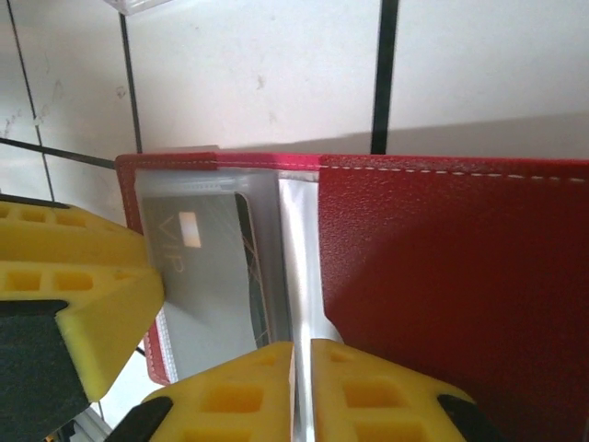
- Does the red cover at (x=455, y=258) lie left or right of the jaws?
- Right.
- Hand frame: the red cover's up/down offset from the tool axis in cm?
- Up 3.6 centimetres.
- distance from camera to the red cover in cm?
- 6.8 centimetres.
